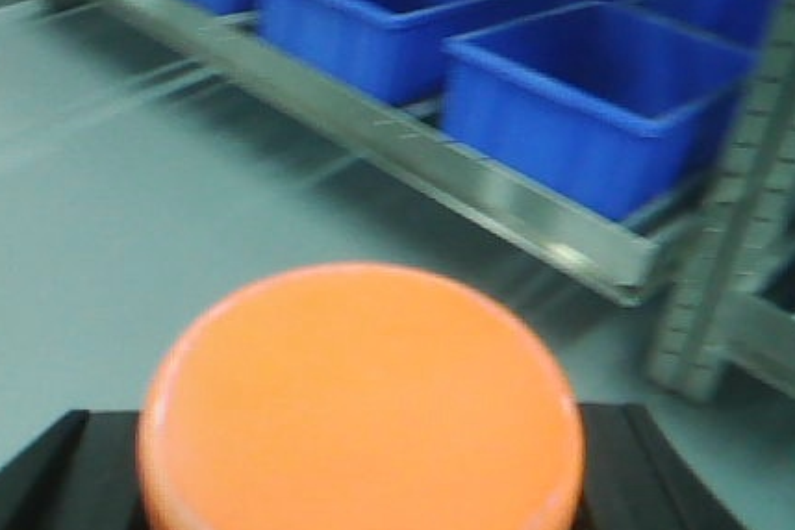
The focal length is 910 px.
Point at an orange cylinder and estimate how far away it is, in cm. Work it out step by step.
Pixel: (362, 430)
Opposite edges: (138, 477), (584, 477)
Apparent size = 584 - 138 = 446 px
True size ~ 4.9 cm
Depth = focal length * true size / apparent size = 910 * 4.9 / 446 = 10.0 cm
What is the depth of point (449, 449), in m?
0.102
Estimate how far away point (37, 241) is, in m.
1.714
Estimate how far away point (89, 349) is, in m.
1.504
